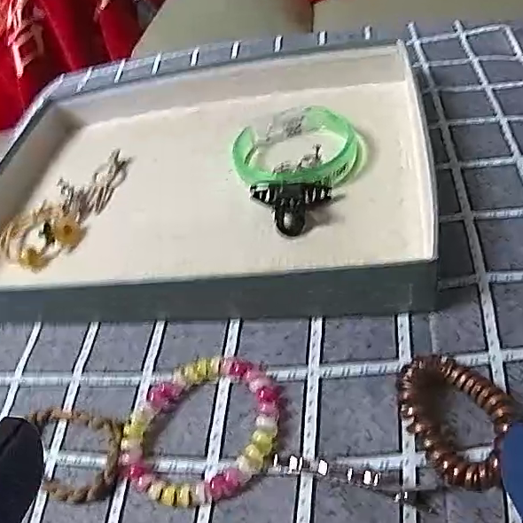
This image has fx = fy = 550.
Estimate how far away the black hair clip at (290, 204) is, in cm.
29.5
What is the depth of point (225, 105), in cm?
39.9
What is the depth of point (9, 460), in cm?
9.1
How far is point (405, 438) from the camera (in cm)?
20.1
